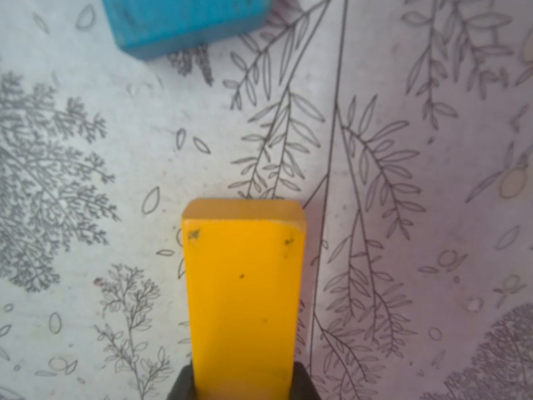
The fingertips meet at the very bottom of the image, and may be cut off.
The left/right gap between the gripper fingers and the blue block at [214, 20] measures 6 millimetres to the left.
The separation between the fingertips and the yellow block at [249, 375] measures 19 millimetres.
